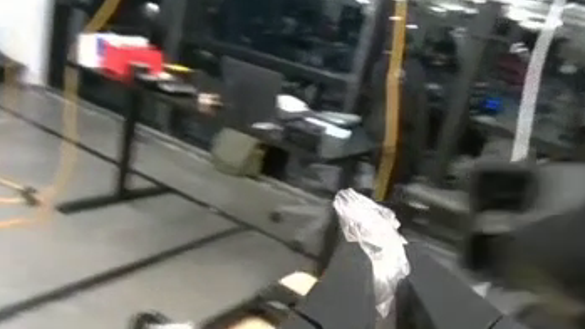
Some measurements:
- farther from camera (the surface at column 173, row 287 vs the surface at column 156, row 41): the surface at column 156, row 41
- farther from camera (the surface at column 300, row 195 vs the surface at column 235, row 299): the surface at column 300, row 195
- farther from camera (the surface at column 480, row 51 vs the surface at column 240, row 252): the surface at column 240, row 252
- the surface at column 307, row 26 depth from viewpoint: 3.81 m
- 3D dist the surface at column 300, row 195 to the surface at column 173, row 287: 1.53 m
- distance the surface at column 235, row 299 to the surface at column 156, row 41: 2.66 m
